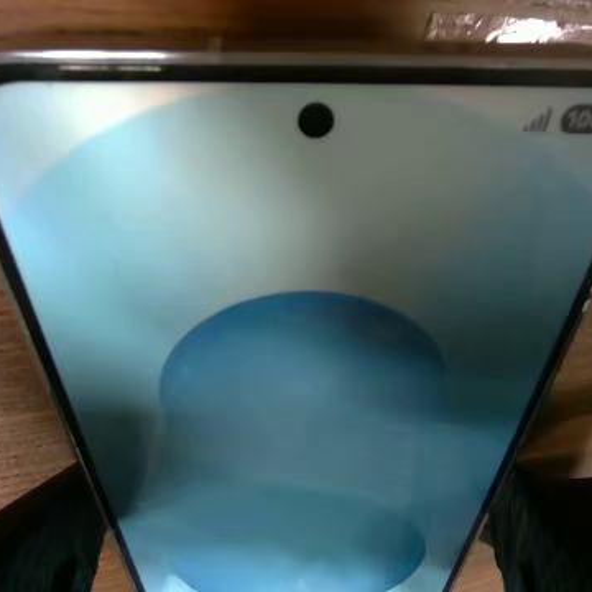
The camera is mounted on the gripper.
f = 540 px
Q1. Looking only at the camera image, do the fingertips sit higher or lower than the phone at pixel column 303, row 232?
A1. Lower.

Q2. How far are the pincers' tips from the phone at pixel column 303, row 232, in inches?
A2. 2.1 inches.

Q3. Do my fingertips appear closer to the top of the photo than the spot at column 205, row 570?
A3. Yes.

